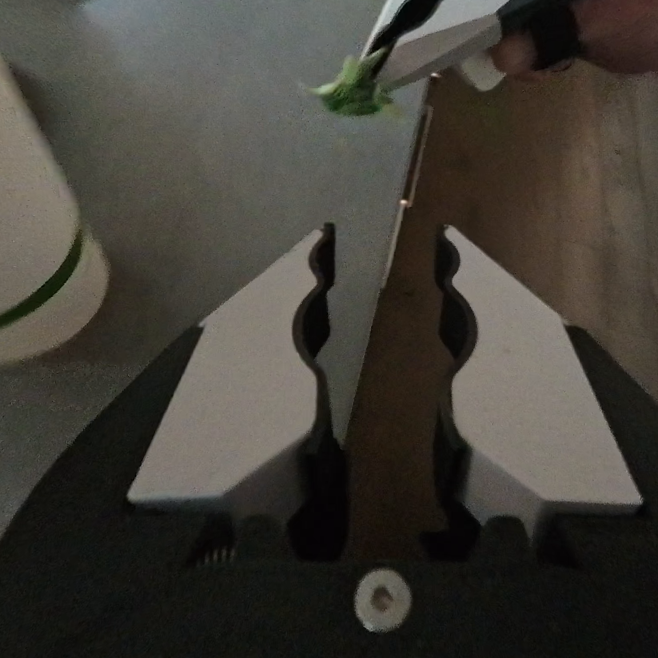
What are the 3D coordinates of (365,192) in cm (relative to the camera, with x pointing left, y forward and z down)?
(-2.0, 22.8, -7.1)

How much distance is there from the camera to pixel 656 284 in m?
1.433

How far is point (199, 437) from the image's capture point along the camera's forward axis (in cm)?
7.6

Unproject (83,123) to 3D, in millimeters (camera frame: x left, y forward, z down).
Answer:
(120, 238, -105)

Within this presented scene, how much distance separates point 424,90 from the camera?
25.5 centimetres

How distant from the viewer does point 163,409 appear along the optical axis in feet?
0.268

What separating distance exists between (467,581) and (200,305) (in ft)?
0.558

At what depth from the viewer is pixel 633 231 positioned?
1.509 metres

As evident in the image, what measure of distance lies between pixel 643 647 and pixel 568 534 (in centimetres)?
1.4

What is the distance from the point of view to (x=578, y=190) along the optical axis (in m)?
1.564

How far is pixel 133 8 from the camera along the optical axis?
271 mm

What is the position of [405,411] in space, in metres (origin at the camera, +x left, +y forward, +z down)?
(-0.220, 1.268, 0.214)

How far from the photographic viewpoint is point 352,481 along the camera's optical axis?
1.195 metres

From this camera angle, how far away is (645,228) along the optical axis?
1515mm
